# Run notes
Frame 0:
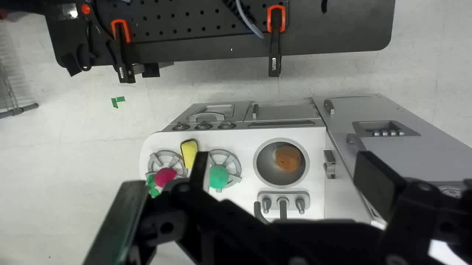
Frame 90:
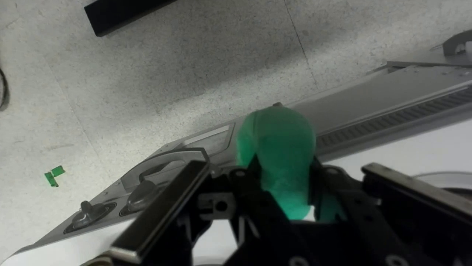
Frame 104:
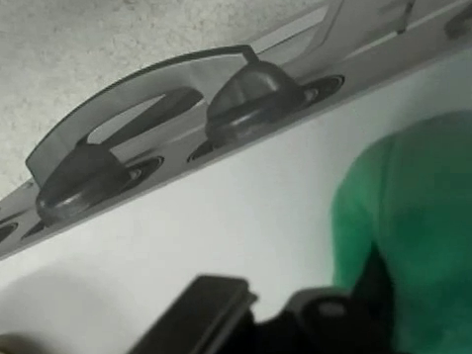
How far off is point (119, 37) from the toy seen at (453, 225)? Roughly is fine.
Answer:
24 in
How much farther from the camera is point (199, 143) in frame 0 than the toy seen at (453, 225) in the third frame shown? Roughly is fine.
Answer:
27 in
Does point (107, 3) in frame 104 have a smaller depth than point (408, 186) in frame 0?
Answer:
no
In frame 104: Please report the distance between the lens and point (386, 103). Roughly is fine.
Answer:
7 in
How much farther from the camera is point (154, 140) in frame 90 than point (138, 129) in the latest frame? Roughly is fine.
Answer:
16 in
